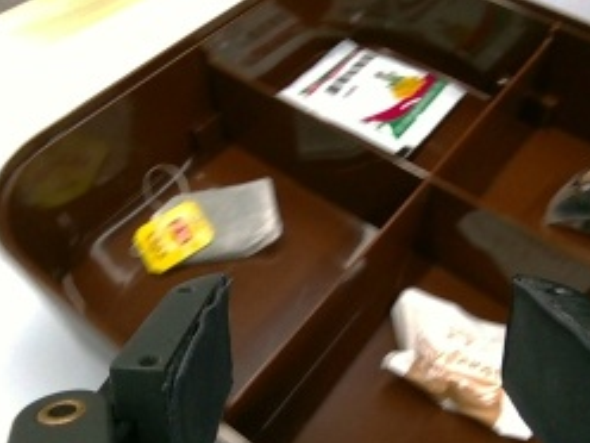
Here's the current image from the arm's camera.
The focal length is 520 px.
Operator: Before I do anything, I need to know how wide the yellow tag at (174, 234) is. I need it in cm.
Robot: 3.3
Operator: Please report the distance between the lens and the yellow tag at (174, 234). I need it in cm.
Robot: 23.8
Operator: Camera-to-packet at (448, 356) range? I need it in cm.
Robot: 20.7
